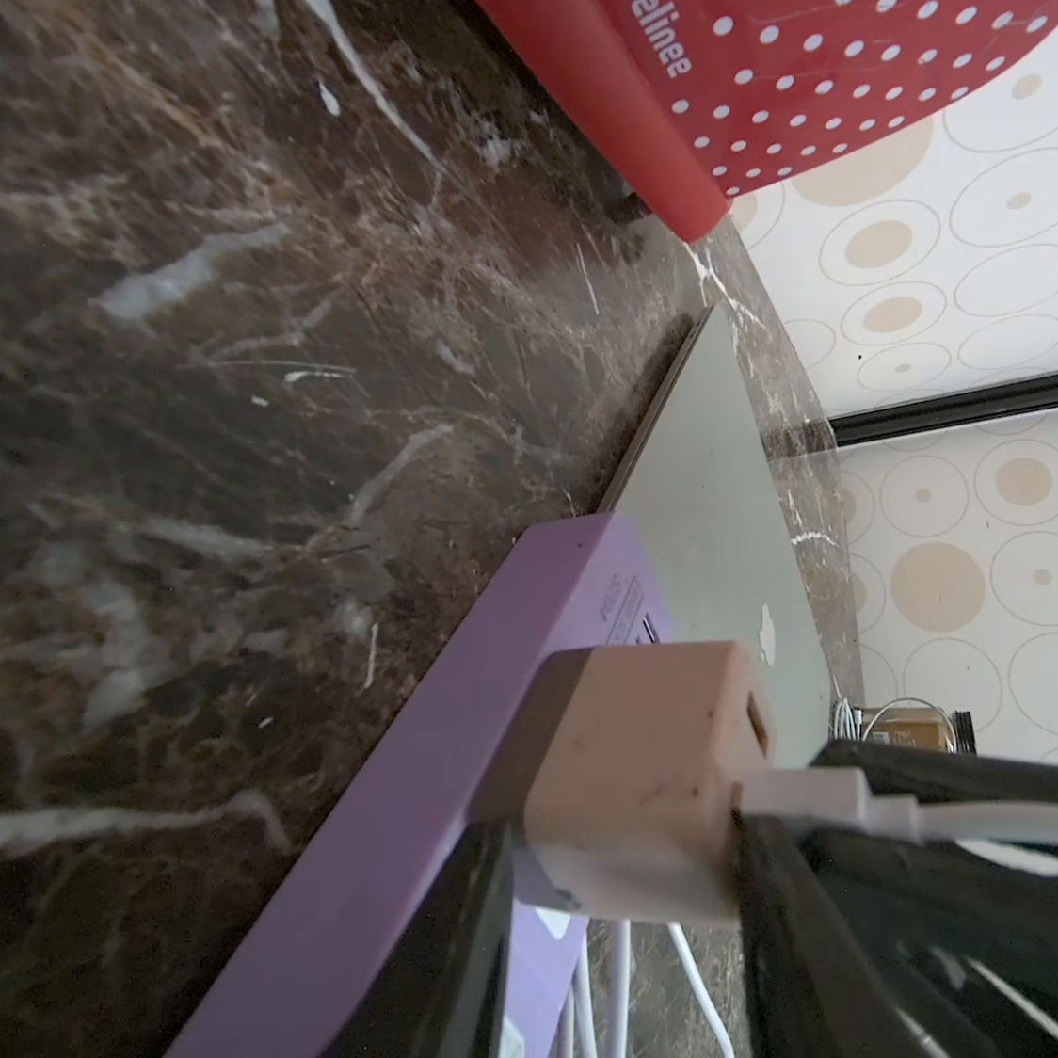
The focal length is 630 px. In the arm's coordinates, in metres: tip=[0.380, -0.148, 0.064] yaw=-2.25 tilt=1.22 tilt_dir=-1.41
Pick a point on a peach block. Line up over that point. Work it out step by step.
Peach block: at (632, 770)
Going straight down, the gripper lands at: (617, 851)
Offset right in the image ≈ 0.005 m
Offset up in the image ≈ 0.011 m
Image right, in the arm's axes = (cos(yaw), sin(yaw)) = (cos(-2.25), sin(-2.25)) = (-0.628, -0.778)
Image up, in the arm's axes = (-sin(yaw), cos(yaw)) = (0.778, -0.628)
Move = offset right * image right + offset up * image up = 0.005 * (-0.628, -0.778) + 0.011 * (0.778, -0.628) = (0.005, -0.011) m
Goal = tip + move = (0.380, -0.148) + (0.005, -0.011) = (0.385, -0.159) m
Distance to move = sqrt(0.005^2 + (-0.011)^2) = 0.012 m
Lined up already (within 0.02 m)? 0.012 < 0.02, so yes
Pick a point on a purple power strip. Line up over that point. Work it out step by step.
Purple power strip: at (434, 789)
Going straight down, the gripper lands at: (617, 851)
Offset right in the image ≈ 0.002 m
Offset up in the image ≈ 0.007 m
Image right, in the arm's axes = (cos(yaw), sin(yaw)) = (cos(-2.25), sin(-2.25)) = (-0.628, -0.778)
Image up, in the arm's axes = (-sin(yaw), cos(yaw)) = (0.778, -0.628)
Move = offset right * image right + offset up * image up = 0.002 * (-0.628, -0.778) + 0.007 * (0.778, -0.628) = (0.004, -0.006) m
Goal = tip + move = (0.380, -0.148) + (0.004, -0.006) = (0.384, -0.154) m
Distance to move = sqrt(0.004^2 + (-0.006)^2) = 0.007 m
Lined up already (within 0.02 m)? 0.007 < 0.02, so yes
